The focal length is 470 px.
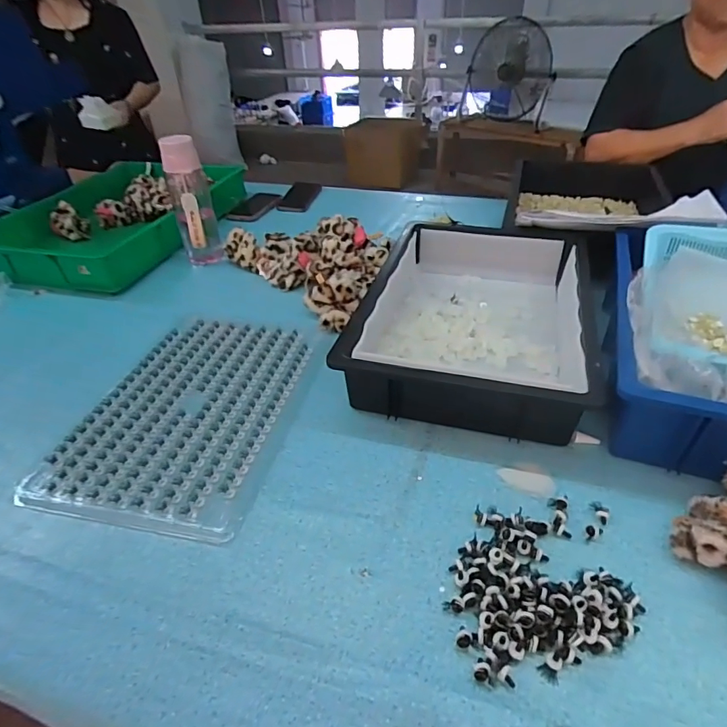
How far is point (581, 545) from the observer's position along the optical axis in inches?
17.36

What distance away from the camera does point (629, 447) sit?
522 mm

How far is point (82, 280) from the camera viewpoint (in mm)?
938

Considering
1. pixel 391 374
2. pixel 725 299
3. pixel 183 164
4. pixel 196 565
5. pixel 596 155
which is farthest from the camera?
pixel 596 155

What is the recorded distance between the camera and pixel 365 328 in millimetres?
606

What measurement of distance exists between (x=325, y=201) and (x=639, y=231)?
74.7cm

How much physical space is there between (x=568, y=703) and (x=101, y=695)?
1.205 feet

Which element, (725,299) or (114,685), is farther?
(725,299)

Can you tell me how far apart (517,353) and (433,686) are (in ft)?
1.449

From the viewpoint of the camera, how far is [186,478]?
0.526 m

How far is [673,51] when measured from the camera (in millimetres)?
1143

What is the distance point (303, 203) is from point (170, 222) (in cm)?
35.1

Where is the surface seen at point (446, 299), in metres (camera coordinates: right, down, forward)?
(0.140, -0.106, 0.782)

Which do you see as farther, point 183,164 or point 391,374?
point 183,164

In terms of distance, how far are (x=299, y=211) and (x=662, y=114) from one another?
37.54 inches

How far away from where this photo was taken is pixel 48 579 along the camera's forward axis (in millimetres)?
466

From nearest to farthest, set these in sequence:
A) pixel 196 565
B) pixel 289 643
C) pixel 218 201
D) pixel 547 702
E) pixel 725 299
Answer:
pixel 547 702 < pixel 289 643 < pixel 196 565 < pixel 725 299 < pixel 218 201

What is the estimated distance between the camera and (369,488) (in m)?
0.510

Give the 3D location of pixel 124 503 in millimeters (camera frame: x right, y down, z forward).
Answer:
(-257, 151, 506)

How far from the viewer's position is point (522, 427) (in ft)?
1.745

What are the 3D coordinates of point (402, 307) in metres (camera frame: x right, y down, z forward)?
(0.066, -0.094, 0.779)

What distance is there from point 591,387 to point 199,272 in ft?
2.577
